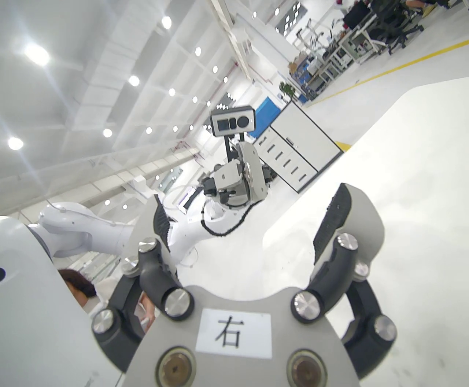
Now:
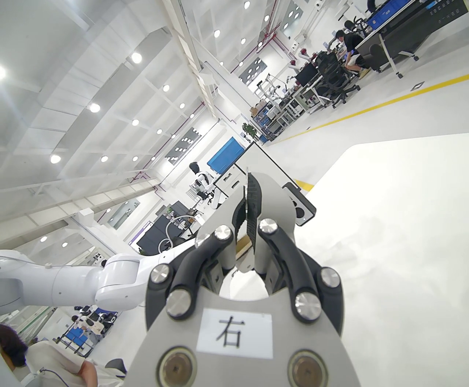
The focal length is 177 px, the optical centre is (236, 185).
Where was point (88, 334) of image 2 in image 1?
hidden
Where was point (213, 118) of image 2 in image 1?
[248, 80]
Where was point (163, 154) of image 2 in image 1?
[200, 122]
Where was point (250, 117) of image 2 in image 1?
[288, 75]
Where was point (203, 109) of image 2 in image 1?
[237, 70]
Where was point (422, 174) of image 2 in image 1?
out of view
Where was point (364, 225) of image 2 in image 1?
[410, 179]
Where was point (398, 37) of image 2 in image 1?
out of view
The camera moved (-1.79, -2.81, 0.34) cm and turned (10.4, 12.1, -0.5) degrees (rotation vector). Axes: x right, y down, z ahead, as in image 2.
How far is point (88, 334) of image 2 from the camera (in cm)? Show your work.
In image 1: hidden, so can't triangulate
Estimated depth ≈ 430.9 cm
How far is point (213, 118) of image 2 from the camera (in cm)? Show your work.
In image 1: (248, 80)
Lens distortion: small
Without the rotation = (248, 80) rotated by (-10.4, -12.1, 0.5) degrees = (212, 119)
Disparity in x = 212 − 213 = -1 px, too small to triangulate
Estimated depth ≈ 711.4 cm
